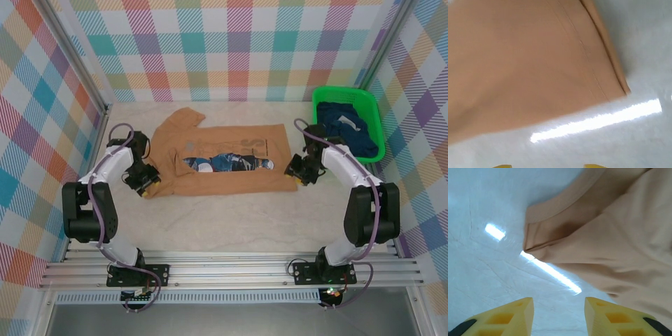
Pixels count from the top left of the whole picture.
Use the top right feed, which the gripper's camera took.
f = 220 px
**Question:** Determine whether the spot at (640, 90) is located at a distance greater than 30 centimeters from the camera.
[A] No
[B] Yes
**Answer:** [A] No

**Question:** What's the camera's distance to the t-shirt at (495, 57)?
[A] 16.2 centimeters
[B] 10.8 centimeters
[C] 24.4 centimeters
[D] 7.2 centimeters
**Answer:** [A] 16.2 centimeters

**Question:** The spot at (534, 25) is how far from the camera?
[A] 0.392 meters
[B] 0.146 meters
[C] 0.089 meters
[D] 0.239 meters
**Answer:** [B] 0.146 meters

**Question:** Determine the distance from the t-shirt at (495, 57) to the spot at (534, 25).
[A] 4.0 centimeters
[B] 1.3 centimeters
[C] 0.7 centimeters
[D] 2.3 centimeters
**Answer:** [A] 4.0 centimeters

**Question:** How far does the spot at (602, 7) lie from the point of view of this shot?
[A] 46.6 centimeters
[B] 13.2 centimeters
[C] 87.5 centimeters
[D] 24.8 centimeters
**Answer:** [B] 13.2 centimeters

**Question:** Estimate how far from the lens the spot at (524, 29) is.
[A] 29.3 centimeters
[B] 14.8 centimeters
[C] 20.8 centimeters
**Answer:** [B] 14.8 centimeters

